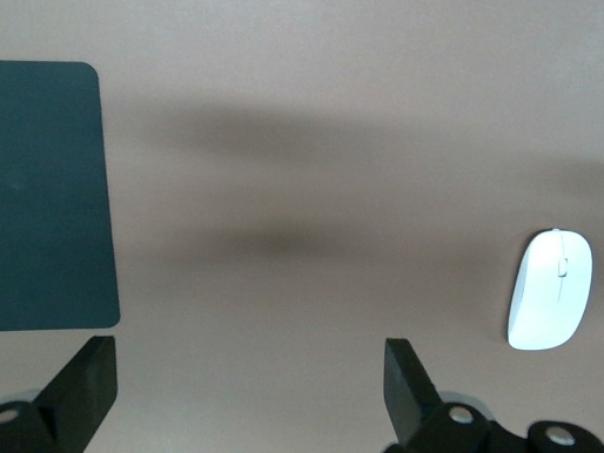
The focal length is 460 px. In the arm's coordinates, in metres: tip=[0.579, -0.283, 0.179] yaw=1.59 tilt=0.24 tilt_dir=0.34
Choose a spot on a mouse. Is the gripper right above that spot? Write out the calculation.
Mouse: pixel (554, 279)
Spot straight below the gripper: (245, 182)
Offset right in the image ≈ 0.242 m
Offset up in the image ≈ -0.087 m
Image right, in the arm's axes = (cos(yaw), sin(yaw)) = (cos(1.59), sin(1.59)) = (-0.019, 1.000)
Image up, in the arm's axes = (-sin(yaw), cos(yaw)) = (-1.000, -0.019)
Move = offset right × image right + offset up × image up = 0.242 × (-0.019, 1.000) + (-0.087) × (-1.000, -0.019) = (0.082, 0.244) m
Target = tip + move = (0.579, -0.283) + (0.082, 0.244) = (0.661, -0.039) m
Distance to move = √(0.082² + 0.244²) = 0.257 m
Lined up (within 0.02 m)? 0.257 ≥ 0.02, so no
